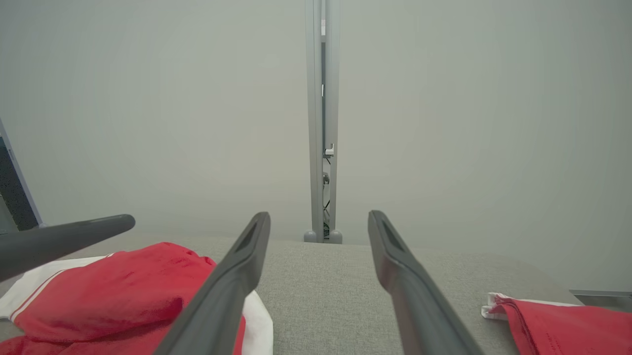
The point at (412, 234) is how far from the camera? I need it in cm. Answer: About 69.7 cm.
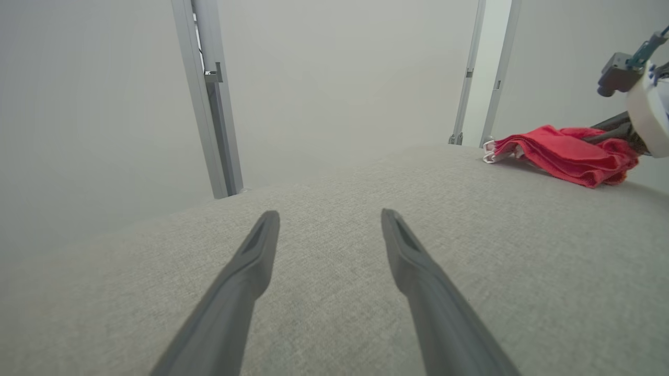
The point at (430, 23) is how far from the camera? I need it in cm. Answer: About 79.5 cm.
